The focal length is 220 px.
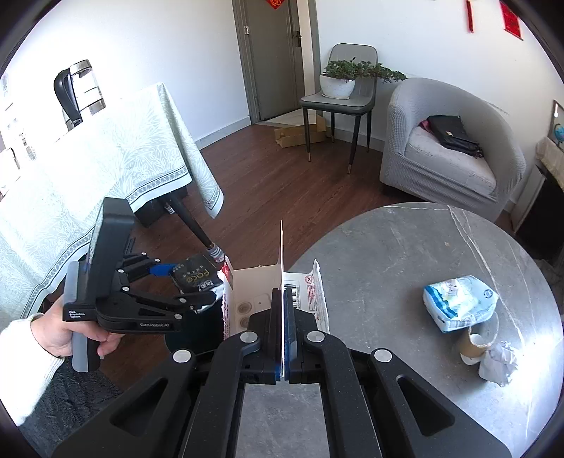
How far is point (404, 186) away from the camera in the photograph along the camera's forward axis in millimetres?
916

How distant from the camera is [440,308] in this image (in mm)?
147

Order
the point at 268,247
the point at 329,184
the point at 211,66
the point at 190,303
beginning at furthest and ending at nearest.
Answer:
the point at 211,66 → the point at 329,184 → the point at 268,247 → the point at 190,303

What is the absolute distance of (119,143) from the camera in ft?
1.181

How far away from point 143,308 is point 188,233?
961 millimetres

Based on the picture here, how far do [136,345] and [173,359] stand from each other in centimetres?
88.8

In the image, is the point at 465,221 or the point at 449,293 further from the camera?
the point at 465,221

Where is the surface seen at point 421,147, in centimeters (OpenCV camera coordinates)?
(61.8, -40.0, 74.9)

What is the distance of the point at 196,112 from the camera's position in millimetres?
1599

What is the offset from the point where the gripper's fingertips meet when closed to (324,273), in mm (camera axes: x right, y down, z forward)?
(43, 0, 87)

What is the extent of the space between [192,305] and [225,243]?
2.583 feet

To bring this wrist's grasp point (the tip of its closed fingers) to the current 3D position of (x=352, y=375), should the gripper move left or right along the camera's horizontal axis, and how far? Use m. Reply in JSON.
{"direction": "right", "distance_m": 0.021}

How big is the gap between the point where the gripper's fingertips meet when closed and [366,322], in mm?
98

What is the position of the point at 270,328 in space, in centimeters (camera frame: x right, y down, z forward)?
(-0.5, 3.9, 8.7)

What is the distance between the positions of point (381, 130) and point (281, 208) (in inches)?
39.71

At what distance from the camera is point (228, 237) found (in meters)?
0.994

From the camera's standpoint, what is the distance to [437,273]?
19.6 centimetres

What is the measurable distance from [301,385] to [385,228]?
20.2 centimetres

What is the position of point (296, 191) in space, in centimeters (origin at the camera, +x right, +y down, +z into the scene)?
(8.4, -25.4, 118.3)

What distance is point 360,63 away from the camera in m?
0.896

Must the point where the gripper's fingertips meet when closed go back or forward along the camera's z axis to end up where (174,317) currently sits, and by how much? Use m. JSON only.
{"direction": "forward", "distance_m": 0.039}

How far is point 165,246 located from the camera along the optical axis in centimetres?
100.1

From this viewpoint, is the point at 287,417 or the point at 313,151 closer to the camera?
the point at 287,417

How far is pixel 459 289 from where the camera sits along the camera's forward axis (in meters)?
0.156

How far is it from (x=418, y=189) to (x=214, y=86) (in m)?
1.870

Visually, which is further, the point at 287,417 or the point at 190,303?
the point at 190,303

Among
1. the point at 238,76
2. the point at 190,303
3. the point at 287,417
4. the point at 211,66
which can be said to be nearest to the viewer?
the point at 287,417
